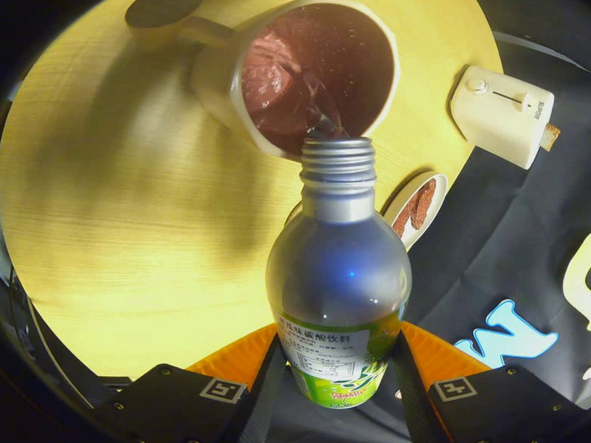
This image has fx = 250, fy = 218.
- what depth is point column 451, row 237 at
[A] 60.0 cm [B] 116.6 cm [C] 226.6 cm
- A
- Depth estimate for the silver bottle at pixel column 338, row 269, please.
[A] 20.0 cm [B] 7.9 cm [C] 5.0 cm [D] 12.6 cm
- B
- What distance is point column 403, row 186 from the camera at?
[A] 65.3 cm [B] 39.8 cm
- B
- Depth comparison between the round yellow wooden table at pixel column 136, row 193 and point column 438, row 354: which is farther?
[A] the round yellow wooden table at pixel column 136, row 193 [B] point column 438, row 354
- A
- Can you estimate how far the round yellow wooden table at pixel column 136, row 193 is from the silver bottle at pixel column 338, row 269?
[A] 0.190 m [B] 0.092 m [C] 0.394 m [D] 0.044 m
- A
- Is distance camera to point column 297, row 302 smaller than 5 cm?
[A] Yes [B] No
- B
